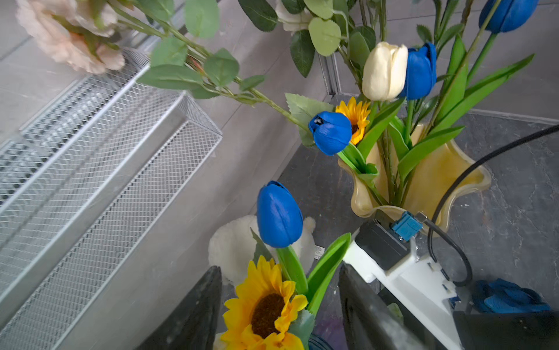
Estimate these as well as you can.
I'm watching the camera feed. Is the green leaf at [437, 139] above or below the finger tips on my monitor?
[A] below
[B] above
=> B
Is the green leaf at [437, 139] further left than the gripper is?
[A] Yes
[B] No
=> B
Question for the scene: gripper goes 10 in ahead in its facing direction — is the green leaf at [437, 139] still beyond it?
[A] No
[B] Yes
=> A
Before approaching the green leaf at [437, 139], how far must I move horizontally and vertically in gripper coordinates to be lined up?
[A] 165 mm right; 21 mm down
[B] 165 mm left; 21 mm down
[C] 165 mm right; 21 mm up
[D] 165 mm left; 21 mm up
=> C
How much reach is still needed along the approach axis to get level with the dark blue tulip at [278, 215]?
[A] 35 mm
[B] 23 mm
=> A
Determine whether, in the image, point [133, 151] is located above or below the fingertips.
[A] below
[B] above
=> B
